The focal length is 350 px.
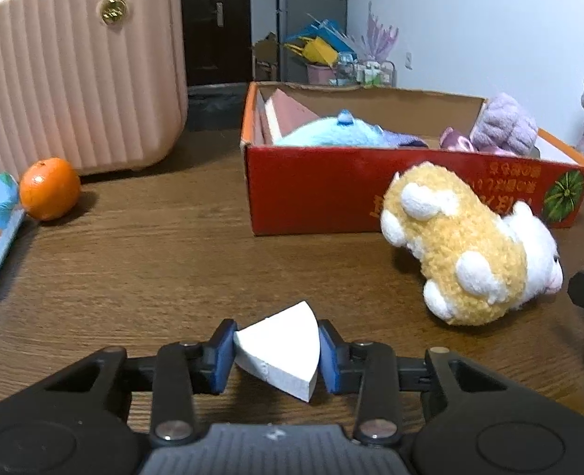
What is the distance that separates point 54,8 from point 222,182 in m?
0.248

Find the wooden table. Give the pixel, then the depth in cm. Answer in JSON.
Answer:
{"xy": [148, 266], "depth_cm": 22.6}

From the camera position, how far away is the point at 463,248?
162mm

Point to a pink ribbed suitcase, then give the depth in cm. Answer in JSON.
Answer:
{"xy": [60, 70], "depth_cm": 25.3}

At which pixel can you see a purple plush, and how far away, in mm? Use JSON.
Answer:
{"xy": [506, 124], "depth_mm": 248}

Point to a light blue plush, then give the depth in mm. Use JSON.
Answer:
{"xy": [335, 133], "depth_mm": 218}

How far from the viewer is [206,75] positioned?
4.138 metres

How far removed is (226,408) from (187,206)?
188 mm

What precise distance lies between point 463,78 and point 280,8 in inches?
71.68

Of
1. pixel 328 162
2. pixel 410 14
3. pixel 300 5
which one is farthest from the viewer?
pixel 300 5

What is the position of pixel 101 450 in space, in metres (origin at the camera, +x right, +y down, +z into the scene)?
(-0.033, 0.038, 0.047)

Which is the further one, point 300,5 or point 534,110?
point 300,5

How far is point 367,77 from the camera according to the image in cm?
169.2

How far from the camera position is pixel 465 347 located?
17.3 centimetres

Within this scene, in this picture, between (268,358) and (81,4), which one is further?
(81,4)

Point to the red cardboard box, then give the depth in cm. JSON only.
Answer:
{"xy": [326, 182], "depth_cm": 23.0}

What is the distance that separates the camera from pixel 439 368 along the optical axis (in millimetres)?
85

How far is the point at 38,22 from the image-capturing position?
0.715ft

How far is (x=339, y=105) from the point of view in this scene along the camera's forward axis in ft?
1.364

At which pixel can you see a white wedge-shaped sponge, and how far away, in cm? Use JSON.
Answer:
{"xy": [282, 353], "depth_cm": 13.4}

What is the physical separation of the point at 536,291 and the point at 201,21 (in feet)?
15.167

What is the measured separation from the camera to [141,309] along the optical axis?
0.195 meters

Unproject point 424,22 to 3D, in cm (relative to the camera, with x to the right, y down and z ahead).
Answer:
(63.1, -100.9, 133.6)
